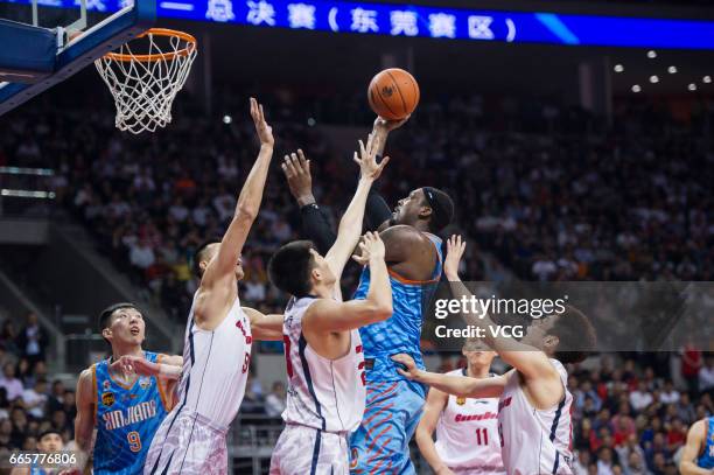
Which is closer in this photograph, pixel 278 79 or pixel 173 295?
pixel 173 295

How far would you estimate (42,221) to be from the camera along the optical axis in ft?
59.5

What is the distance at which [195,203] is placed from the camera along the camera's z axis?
18812 mm

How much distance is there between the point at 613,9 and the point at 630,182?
3.54m

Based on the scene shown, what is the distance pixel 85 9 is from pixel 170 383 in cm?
222

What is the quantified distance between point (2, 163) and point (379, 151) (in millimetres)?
13887

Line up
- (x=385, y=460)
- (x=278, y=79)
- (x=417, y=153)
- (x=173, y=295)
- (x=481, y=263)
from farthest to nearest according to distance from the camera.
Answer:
1. (x=278, y=79)
2. (x=417, y=153)
3. (x=481, y=263)
4. (x=173, y=295)
5. (x=385, y=460)

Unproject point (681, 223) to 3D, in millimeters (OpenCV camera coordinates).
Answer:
(6332, -273, 22594)

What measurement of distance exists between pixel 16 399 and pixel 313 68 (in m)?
16.1

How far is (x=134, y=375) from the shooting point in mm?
6957

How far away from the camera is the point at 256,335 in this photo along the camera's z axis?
251 inches

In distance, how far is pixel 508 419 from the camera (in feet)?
19.7

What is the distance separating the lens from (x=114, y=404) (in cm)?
686

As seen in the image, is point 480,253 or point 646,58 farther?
point 646,58

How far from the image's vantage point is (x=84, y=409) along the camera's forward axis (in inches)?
274

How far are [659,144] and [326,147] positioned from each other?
7588 mm

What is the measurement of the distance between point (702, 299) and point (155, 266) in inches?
322

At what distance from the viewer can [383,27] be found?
68.7 feet

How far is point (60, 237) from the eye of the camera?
58.9 feet

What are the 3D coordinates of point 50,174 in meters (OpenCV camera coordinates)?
(-4.71, -0.97, 17.84)

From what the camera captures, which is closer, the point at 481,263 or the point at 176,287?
the point at 176,287

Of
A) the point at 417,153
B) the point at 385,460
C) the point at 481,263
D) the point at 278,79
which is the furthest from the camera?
the point at 278,79

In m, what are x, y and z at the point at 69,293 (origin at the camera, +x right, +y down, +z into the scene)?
(-4.44, 0.86, 17.91)
